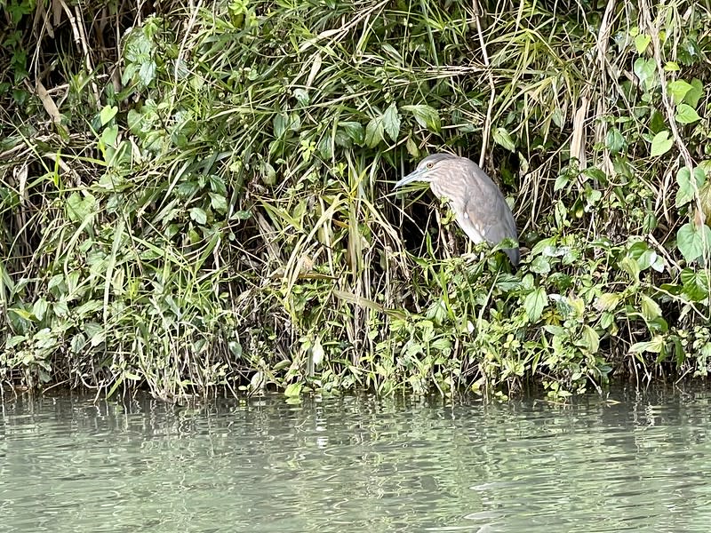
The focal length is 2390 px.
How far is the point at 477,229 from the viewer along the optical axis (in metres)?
9.03

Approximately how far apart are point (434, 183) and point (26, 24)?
3.24 meters

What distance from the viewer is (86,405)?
359 inches

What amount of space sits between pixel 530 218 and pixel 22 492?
4.17 m

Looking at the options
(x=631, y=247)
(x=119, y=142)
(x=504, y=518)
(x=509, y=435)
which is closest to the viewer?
(x=504, y=518)

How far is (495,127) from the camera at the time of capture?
382 inches

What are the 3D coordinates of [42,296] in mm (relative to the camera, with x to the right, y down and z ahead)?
(-1305, 124, 9945)

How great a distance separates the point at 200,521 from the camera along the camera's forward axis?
198 inches

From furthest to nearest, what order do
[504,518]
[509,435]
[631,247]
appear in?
[631,247], [509,435], [504,518]

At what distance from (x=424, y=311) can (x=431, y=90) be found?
1061 millimetres

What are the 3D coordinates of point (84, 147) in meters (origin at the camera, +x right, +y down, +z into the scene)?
(-1.22, -0.54, 10.76)

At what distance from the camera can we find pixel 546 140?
964cm

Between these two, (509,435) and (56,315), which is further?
(56,315)

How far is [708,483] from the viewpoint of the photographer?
525 cm

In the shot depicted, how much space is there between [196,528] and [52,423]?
3.37 metres

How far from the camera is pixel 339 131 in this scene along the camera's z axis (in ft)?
31.1

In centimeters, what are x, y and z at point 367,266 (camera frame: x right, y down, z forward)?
(5, 0, 923)

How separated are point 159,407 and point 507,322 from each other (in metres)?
1.31

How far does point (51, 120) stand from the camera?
1109 cm

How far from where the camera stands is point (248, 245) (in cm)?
998

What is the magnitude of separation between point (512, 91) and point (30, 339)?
2.17 meters

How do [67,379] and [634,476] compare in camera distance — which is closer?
[634,476]

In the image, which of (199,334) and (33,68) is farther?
(33,68)
